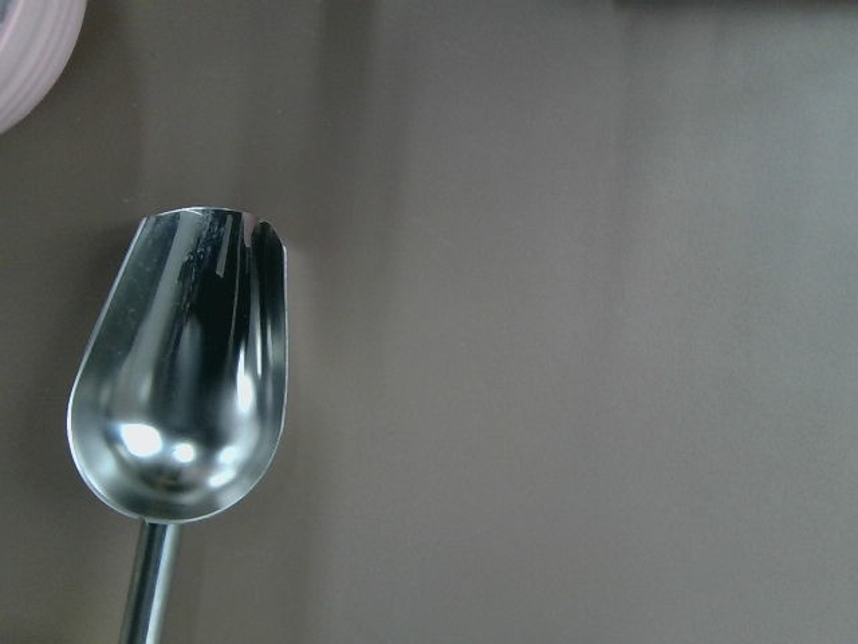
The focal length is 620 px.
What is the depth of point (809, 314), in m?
0.325
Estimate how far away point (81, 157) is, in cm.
31.1
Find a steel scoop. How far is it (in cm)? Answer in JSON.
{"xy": [181, 377], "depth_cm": 29.1}
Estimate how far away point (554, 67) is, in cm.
31.0
